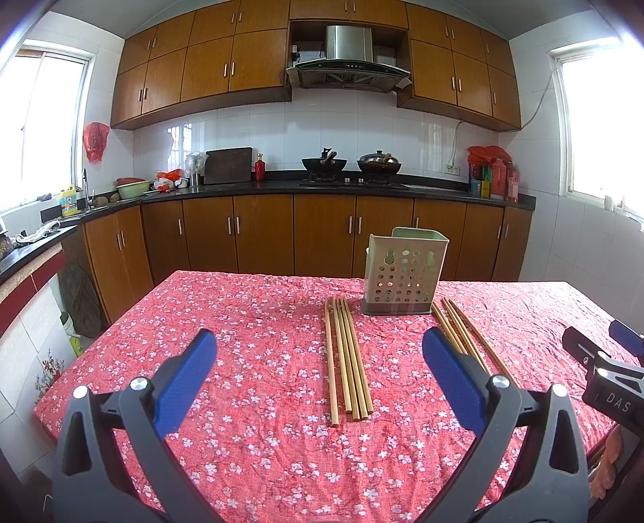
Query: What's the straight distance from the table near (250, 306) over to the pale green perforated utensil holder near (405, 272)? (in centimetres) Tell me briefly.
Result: About 28 cm, straight-line.
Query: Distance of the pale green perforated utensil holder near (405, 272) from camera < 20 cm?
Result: No.
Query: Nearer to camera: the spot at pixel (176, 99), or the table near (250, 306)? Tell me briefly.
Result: The table near (250, 306).
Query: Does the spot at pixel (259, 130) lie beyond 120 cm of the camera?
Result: Yes.
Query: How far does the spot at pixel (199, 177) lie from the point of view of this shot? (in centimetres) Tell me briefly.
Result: It's about 183 cm away.
